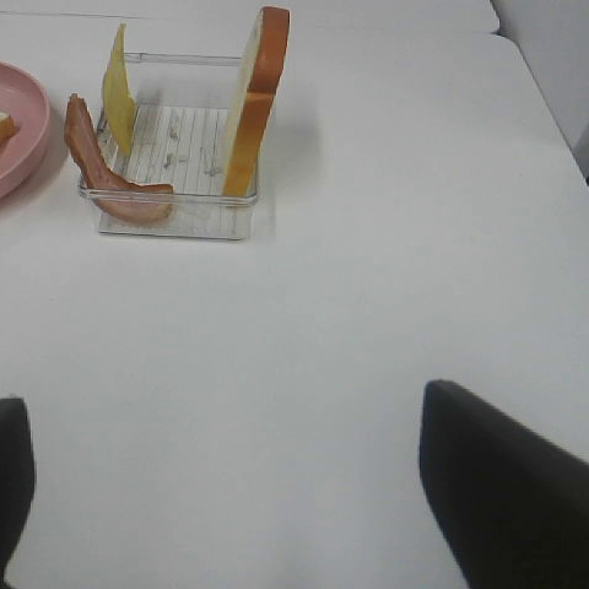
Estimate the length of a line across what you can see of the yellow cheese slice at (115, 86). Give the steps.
Physical size ~ 8.6 cm
Edges: (111, 48), (124, 153)
Apparent size = sqrt((124 - 111)**2 + (153 - 48)**2) = 106 px
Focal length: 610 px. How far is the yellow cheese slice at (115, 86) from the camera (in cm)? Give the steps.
Depth = focal length * physical size / apparent size = 610 * 8.6 / 106 = 49.5 cm
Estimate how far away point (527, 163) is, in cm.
54.2
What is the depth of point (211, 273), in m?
0.46
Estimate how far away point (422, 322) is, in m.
0.43
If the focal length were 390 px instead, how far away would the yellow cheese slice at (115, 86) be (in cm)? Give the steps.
Depth = focal length * physical size / apparent size = 390 * 8.6 / 106 = 31.6 cm
